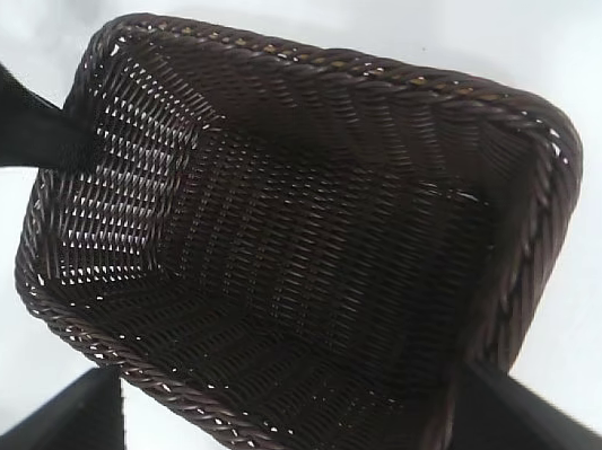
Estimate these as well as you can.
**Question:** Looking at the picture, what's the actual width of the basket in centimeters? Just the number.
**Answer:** 19.2

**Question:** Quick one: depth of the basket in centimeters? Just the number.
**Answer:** 37.3

